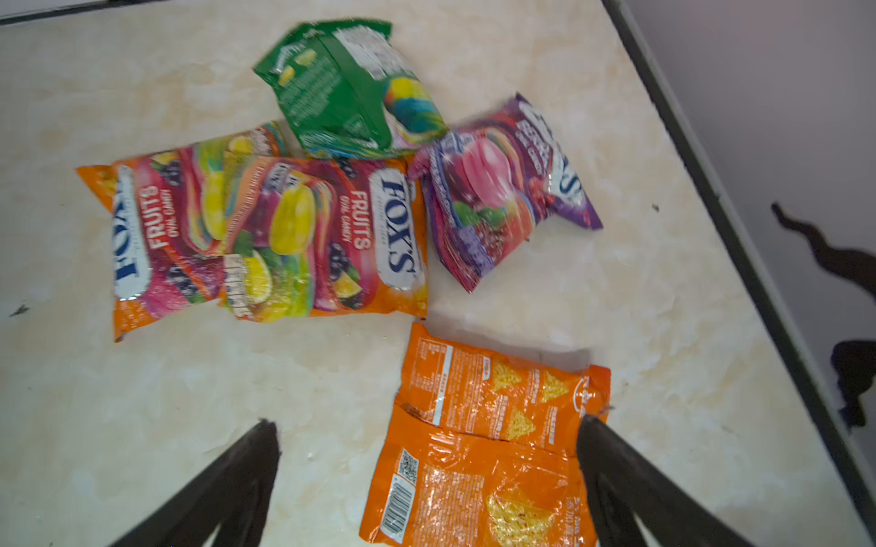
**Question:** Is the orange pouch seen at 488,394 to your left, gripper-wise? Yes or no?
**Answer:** No.

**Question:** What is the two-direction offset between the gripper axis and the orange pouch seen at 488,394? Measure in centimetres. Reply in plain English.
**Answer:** The in-plane displacement from the gripper axis to the orange pouch seen at 488,394 amounts to 4.0 cm to the right and 7.9 cm down.

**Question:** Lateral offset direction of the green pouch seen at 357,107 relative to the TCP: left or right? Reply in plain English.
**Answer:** Horizontally, the green pouch seen at 357,107 is offset from the gripper to the left.

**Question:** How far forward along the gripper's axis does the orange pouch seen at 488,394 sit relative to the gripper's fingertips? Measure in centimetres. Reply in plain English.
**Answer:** Counting only the direction the gripper points, the orange pouch seen at 488,394 is ahead of the jaw tips by 8.7 cm.

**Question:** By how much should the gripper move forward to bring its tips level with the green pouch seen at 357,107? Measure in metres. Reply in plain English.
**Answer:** In the gripper's forward direction, the gap from the tips to the green pouch seen at 357,107 measures 0.218 m.

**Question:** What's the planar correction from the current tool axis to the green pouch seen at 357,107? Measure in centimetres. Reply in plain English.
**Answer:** To center the green pouch seen at 357,107 on the tool axis, the gripper moves 6.0 cm to the left and 8.2 cm up.

